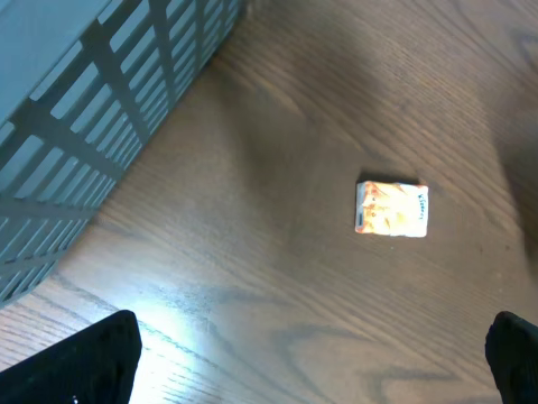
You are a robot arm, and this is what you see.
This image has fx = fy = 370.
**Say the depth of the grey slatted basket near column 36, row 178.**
17.4 cm

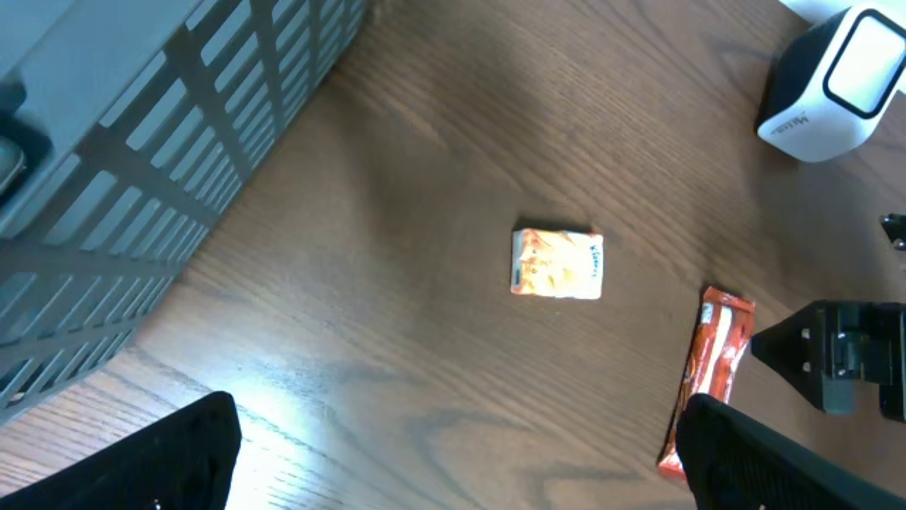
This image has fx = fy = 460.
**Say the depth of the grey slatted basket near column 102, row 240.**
17.6 cm

